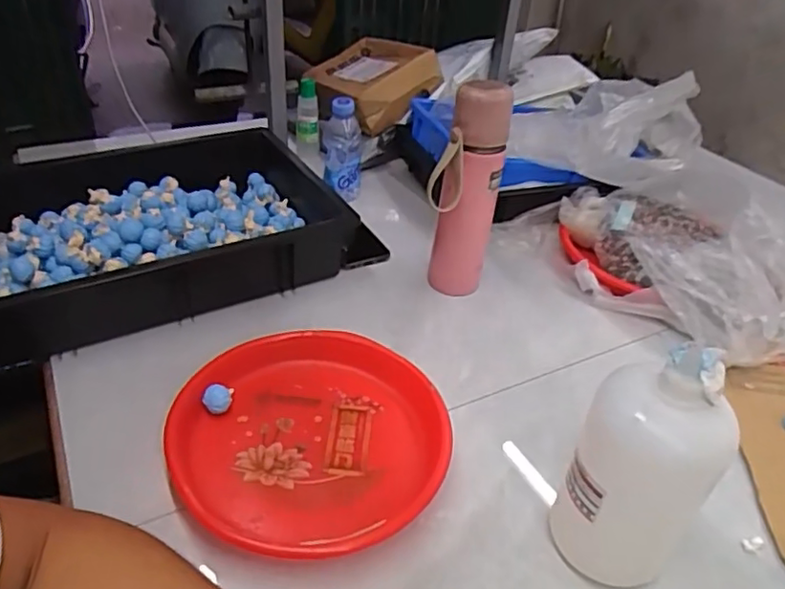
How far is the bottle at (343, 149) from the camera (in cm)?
94.5
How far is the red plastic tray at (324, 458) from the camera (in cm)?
57.4
